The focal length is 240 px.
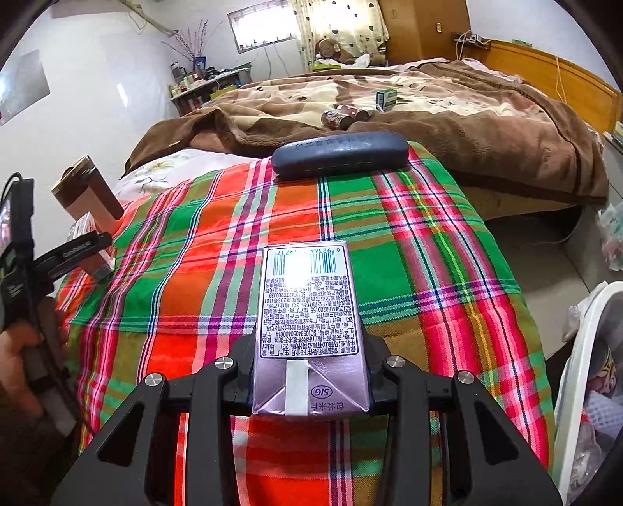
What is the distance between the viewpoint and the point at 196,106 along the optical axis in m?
1.820

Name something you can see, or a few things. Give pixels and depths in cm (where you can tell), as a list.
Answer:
- brown blanket (428,101): 59.5 cm
- dark glasses case (339,154)
- white trash basket (584,370)

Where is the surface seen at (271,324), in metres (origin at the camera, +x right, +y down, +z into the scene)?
(-0.012, 0.023, 0.081)

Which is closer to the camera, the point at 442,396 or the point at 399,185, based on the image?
the point at 442,396

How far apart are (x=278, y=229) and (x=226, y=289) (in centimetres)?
6.6

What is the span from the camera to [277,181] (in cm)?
25.1

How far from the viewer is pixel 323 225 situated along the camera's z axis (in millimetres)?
187

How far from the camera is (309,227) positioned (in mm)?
189

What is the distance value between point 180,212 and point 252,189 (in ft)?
0.315

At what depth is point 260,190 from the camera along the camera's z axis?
24.7 centimetres

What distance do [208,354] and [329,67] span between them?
2.380 m

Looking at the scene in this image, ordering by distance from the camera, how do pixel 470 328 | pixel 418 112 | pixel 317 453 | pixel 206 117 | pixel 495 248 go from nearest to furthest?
pixel 317 453 → pixel 470 328 → pixel 495 248 → pixel 418 112 → pixel 206 117

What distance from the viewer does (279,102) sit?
2.419ft

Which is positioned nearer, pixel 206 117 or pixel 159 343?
pixel 159 343

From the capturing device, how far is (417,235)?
15.8cm

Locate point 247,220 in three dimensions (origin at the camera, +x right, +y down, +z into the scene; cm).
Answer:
(-5.3, -3.5, 21.6)

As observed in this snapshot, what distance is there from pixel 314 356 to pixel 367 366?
0.020 m

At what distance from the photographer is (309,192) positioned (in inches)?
8.80
